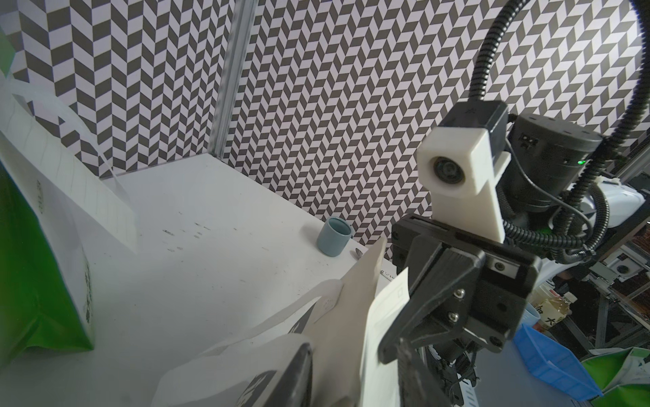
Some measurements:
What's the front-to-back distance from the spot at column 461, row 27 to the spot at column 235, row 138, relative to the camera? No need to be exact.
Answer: approx. 204 millimetres
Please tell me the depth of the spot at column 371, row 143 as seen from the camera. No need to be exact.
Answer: approx. 645 millimetres
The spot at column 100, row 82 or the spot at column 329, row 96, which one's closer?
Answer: the spot at column 100, row 82
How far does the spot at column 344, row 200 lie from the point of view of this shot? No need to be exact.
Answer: approx. 731 millimetres
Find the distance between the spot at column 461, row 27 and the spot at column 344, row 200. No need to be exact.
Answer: approx. 485 millimetres
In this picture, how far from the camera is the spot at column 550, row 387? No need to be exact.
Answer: approx. 609 millimetres
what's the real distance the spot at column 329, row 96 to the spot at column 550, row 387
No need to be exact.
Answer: approx. 942 millimetres
